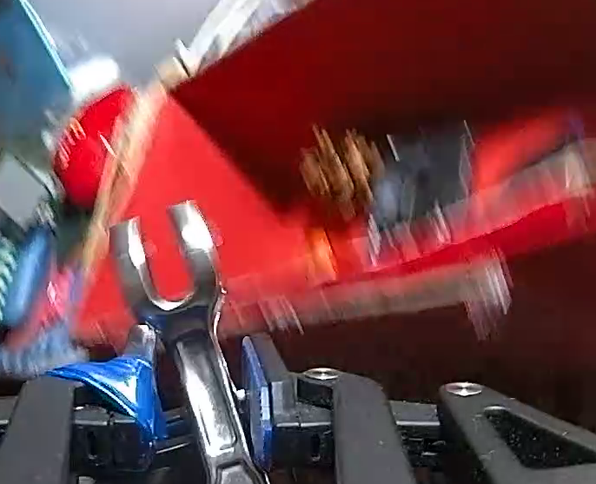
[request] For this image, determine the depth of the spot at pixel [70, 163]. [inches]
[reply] 29.4 inches
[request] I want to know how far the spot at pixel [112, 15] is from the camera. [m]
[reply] 0.853 metres
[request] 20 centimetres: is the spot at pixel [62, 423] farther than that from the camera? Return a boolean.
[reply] false
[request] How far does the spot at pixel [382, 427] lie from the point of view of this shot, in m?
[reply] 0.084 metres
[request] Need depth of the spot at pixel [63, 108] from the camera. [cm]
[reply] 87.0 centimetres
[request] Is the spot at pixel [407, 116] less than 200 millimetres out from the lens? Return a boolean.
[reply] false
